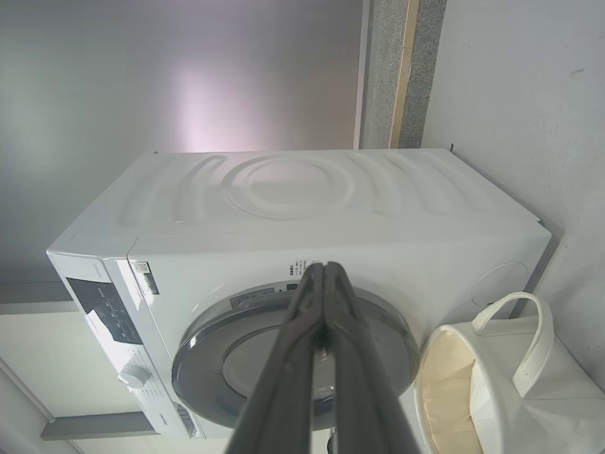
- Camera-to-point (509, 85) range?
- The depth is 611 millimetres.
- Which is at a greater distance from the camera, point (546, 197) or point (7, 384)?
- I'd go with point (7, 384).
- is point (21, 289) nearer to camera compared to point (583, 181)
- no
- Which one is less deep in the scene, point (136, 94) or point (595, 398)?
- Looks like point (595, 398).
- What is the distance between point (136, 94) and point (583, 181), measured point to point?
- Close to 1390 millimetres.
